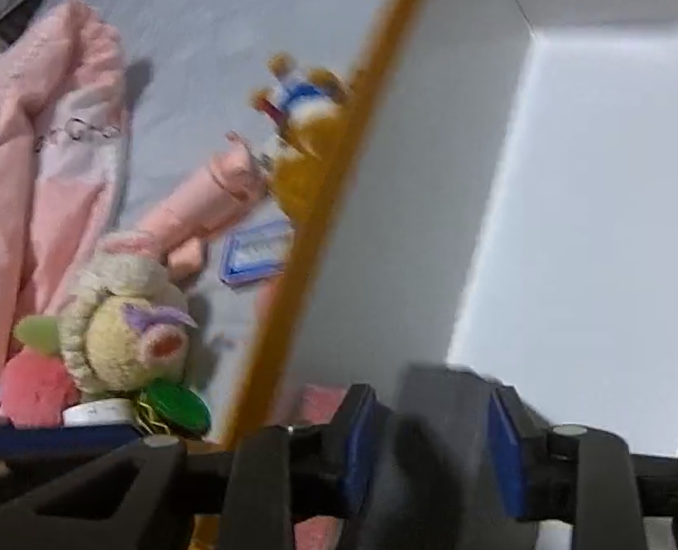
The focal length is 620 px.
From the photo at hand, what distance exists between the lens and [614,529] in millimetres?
64

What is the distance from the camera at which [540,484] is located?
9.1 centimetres

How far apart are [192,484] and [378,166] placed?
14.7cm

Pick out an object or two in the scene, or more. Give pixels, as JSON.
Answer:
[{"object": "green lid", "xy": [174, 407]}]

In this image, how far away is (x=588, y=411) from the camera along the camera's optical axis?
20.9 cm

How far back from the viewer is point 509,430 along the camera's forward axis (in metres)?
0.105

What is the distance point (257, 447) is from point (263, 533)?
0.025 m

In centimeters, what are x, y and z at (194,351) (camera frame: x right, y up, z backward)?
(-8.1, -4.2, -33.8)

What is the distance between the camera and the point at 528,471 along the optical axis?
0.306ft

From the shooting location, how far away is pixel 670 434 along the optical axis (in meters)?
0.189

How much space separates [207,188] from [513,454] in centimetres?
28.5

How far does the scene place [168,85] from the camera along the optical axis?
0.502 metres

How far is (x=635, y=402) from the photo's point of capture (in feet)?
0.659

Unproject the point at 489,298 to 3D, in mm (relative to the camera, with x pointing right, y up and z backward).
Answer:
(62, -10, -250)
